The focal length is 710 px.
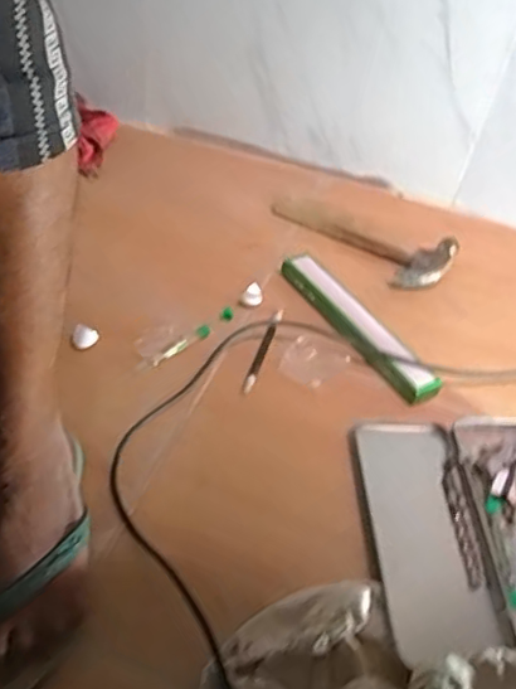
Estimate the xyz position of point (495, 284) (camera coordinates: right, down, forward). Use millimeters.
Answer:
(310, -77, 962)

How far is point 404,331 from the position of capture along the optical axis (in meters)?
0.899

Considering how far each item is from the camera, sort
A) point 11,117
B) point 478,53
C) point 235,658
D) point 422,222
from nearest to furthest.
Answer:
point 11,117, point 235,658, point 478,53, point 422,222

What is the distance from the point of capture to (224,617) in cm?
56.8

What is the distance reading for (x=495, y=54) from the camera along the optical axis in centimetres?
94.0

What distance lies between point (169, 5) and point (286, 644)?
0.875 metres

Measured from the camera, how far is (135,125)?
3.715 feet

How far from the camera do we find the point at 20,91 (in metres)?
0.381

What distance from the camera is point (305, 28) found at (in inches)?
39.11

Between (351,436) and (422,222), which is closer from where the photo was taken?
(351,436)

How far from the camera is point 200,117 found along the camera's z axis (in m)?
1.110

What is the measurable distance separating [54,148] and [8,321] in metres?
0.124

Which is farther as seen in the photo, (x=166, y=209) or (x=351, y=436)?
(x=166, y=209)

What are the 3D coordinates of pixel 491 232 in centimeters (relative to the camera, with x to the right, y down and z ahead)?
(32.9, -15.7, 104.3)

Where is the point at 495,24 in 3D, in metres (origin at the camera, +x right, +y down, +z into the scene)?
(0.290, -0.392, 0.921)

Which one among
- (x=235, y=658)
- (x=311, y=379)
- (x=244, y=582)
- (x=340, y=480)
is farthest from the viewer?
(x=311, y=379)

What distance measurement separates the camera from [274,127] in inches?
42.96

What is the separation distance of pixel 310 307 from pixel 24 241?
490mm

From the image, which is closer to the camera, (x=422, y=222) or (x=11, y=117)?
(x=11, y=117)

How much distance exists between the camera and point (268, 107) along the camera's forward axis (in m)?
1.075

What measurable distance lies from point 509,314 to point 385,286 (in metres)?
0.158

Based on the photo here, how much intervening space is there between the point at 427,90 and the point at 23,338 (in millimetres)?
715

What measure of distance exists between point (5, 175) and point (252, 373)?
41.7cm
